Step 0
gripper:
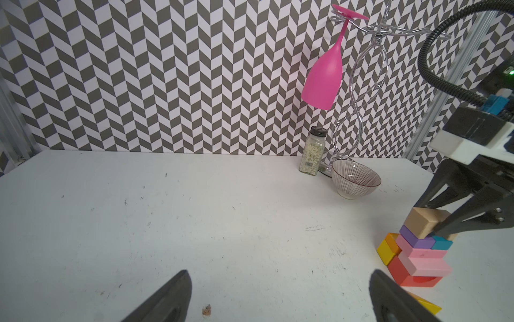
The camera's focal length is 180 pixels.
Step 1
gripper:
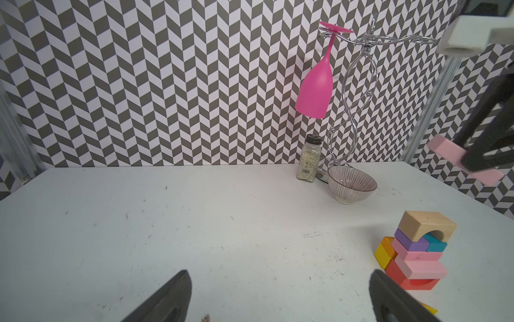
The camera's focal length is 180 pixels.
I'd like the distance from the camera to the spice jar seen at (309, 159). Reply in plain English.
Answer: The distance between the lens and the spice jar seen at (309, 159) is 47.7 cm.
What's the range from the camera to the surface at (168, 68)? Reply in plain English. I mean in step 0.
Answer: The distance from the camera to the surface at (168, 68) is 40.4 cm.
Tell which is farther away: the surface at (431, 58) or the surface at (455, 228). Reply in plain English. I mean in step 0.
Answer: As for the surface at (431, 58) and the surface at (455, 228), the farther away is the surface at (431, 58).
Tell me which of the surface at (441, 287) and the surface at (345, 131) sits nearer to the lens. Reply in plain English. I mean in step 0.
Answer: Of the two, the surface at (441, 287) and the surface at (345, 131), the one nearest the camera is the surface at (441, 287).
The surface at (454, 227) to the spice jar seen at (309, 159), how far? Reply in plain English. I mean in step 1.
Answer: Taking depth into account, the surface at (454, 227) and the spice jar seen at (309, 159) are 29.7 cm apart.
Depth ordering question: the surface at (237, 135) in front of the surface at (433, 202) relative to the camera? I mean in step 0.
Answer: no
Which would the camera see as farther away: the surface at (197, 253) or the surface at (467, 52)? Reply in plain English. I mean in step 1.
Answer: Ranking the surface at (197, 253) and the surface at (467, 52) by depth, the farther comes out as the surface at (197, 253).
